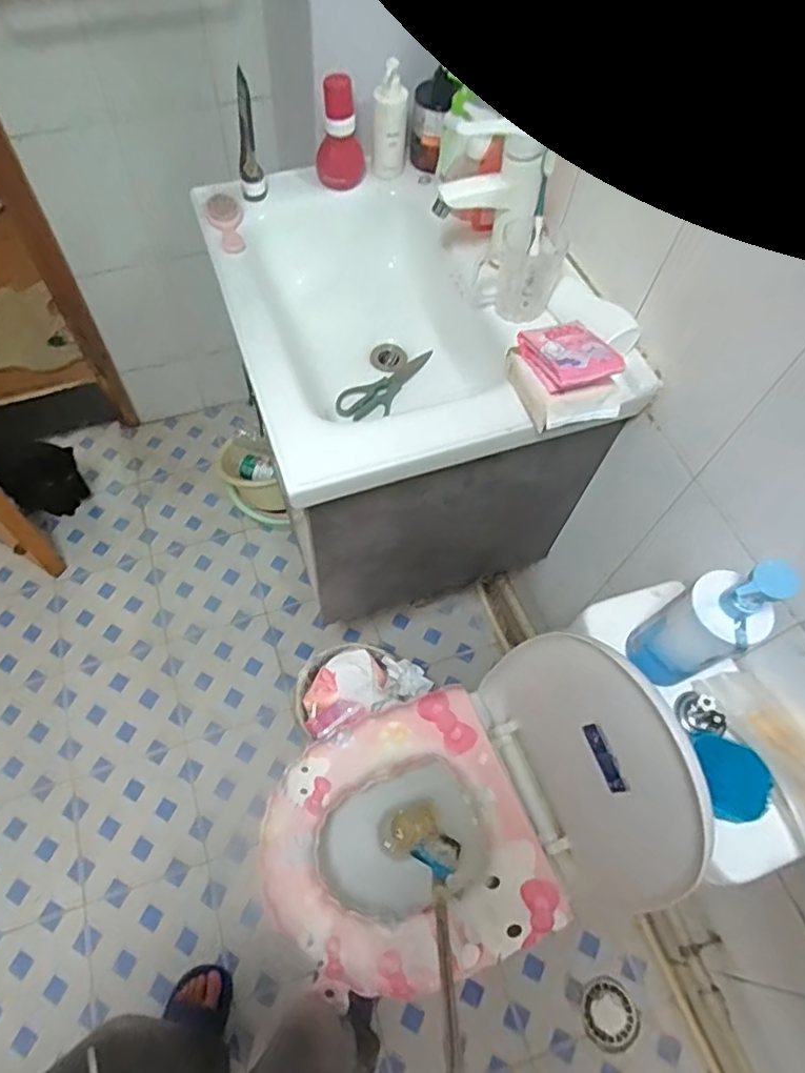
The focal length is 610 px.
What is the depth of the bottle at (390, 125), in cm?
95.1
